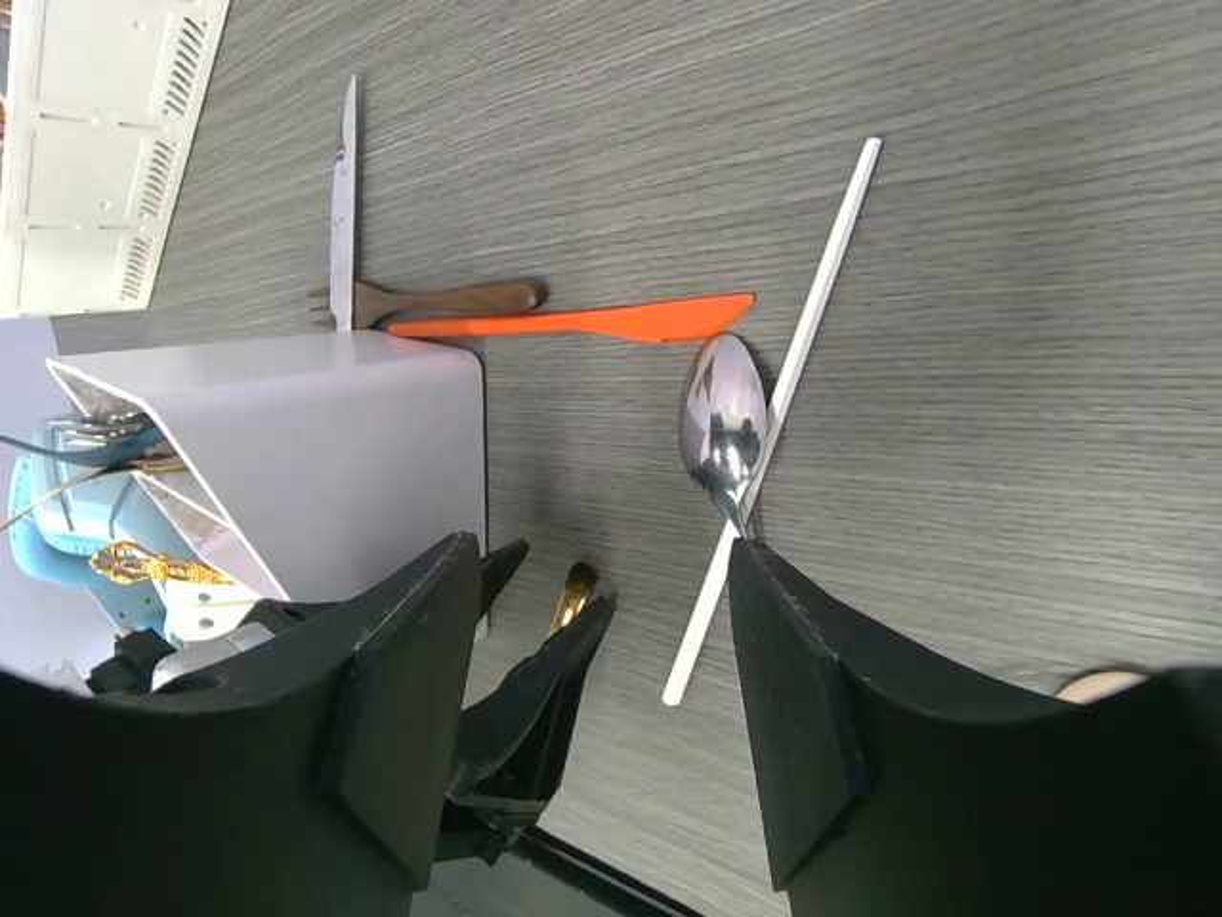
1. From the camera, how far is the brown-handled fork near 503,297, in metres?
0.30
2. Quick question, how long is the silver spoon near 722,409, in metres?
0.06
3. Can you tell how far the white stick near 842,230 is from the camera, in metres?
0.21
